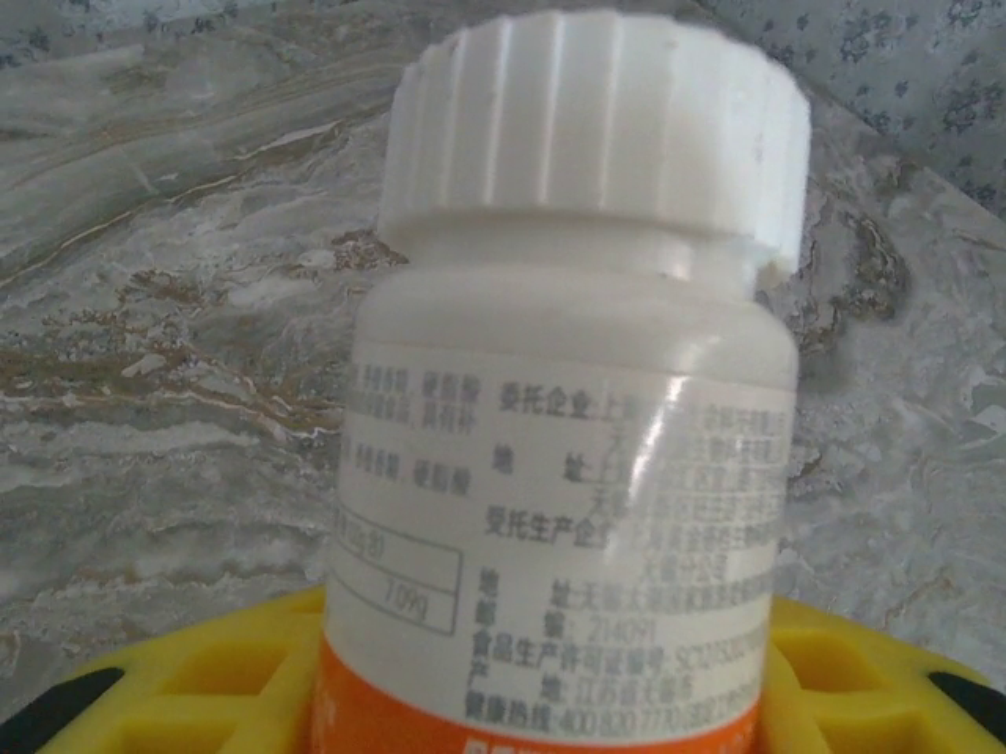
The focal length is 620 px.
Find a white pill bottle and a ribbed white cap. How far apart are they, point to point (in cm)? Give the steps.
White pill bottle: pixel (566, 442), depth ≈ 4.4 cm
Ribbed white cap: pixel (596, 132), depth ≈ 4.5 cm
Gap across the image ≈ 2.3 cm
Depth gap = 4.5 − 4.4 = 0.1 cm
Straight-line distance = √(gap across the image² + depth gap²) = √(2.3² + 0.1²) = 2.3 cm
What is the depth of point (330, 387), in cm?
26.9
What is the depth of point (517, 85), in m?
0.046
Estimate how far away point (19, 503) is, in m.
0.214
